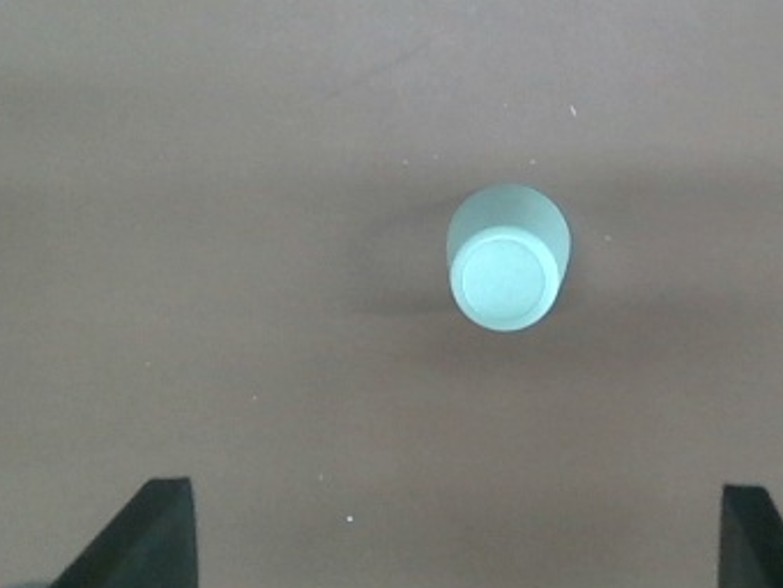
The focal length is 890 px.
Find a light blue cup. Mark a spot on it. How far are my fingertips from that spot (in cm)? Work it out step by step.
Where the fingertips would meet: at (467, 506), depth ≈ 16.4 cm
Light blue cup: at (507, 234), depth ≈ 45.9 cm
Ahead = object depth - fingertip depth = 45.9 - 16.4 = 29.5 cm
Right of the fingertips ≈ 0.1 cm
Down from the fingertips ≈ -3.3 cm
Distance = √(ahead² + right² + down²) = √(29.5² + 0.1² + (-3.3)²) = 29.7 cm
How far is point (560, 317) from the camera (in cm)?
55.2
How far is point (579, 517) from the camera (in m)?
0.573
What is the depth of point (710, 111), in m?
0.532
